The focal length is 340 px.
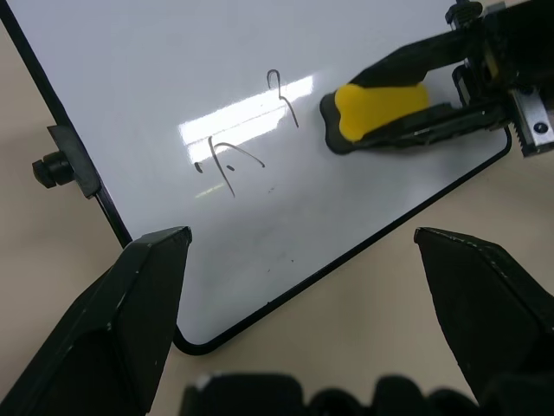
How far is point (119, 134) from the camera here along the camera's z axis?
150 millimetres

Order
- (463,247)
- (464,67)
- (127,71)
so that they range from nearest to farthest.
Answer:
(463,247) → (127,71) → (464,67)

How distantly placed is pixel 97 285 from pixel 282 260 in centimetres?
11.7

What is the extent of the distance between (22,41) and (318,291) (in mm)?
178

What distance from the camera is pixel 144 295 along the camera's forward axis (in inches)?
2.73

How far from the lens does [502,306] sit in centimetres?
6.7

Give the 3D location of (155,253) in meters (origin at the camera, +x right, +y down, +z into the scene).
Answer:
(-0.027, 0.010, 0.076)

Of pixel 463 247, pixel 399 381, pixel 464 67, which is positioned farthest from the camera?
pixel 464 67

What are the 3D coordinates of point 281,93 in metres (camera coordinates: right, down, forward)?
(0.002, -0.062, 0.184)

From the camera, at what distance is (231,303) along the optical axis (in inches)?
6.50

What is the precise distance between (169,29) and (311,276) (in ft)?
0.46

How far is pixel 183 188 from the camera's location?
0.525ft

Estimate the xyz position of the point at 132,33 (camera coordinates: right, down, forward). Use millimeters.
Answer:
(-67, -81, 155)

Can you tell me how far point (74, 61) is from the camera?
0.14 meters

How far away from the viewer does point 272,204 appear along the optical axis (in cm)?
17.7

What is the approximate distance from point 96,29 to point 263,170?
98 mm

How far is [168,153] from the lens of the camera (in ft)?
0.52

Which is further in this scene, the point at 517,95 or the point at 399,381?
the point at 517,95

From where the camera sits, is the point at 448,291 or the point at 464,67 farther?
the point at 464,67

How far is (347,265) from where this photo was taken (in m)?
0.20

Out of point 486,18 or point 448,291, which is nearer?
point 448,291

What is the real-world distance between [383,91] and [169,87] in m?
0.12
